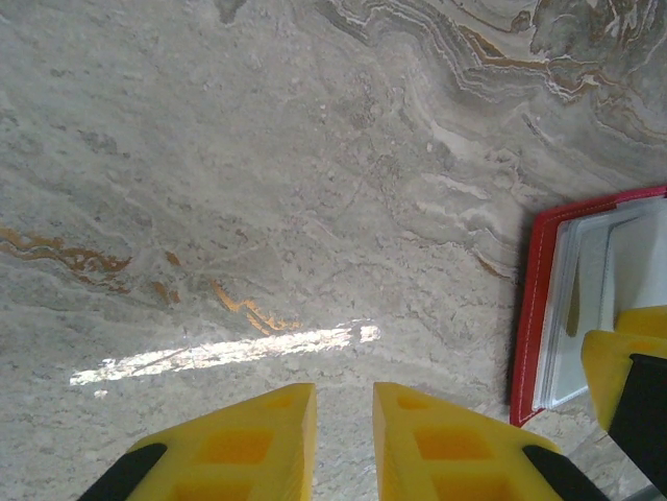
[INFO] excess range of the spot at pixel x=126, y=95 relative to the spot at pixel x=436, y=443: 1 inch.
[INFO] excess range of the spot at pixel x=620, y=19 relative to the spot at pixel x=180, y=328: 2 inches.
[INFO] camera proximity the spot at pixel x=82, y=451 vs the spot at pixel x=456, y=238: The spot at pixel x=82, y=451.
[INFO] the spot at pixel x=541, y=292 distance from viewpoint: 7 inches.
